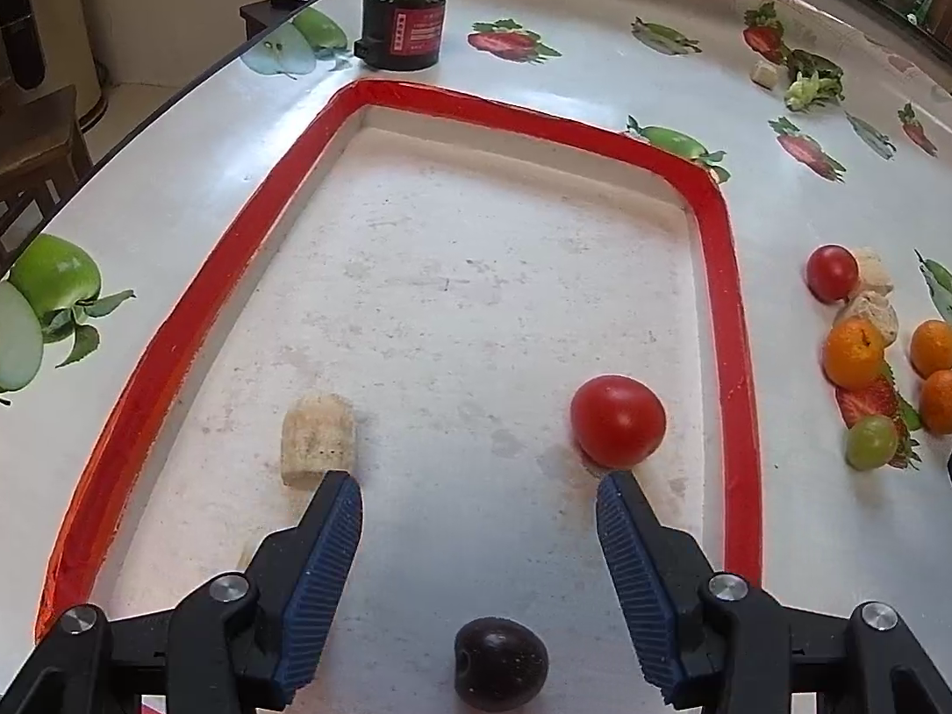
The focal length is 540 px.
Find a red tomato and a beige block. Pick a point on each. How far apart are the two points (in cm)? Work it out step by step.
Red tomato: at (618, 420), depth ~ 17.2 cm
Beige block: at (316, 438), depth ~ 15.5 cm
Offset across the image ~ 9.4 cm
Depth offset = 17.2 - 15.5 = 1.7 cm
Total distance = sqrt(offset across the image**2 + depth offset**2) = sqrt(9.4**2 + 1.7**2) = 9.6 cm
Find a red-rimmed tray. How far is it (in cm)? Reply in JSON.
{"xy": [731, 328], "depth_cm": 21.1}
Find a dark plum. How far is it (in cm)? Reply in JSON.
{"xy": [500, 665], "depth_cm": 12.5}
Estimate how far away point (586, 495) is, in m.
0.182
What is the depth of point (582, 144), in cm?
27.6
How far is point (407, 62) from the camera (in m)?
0.335
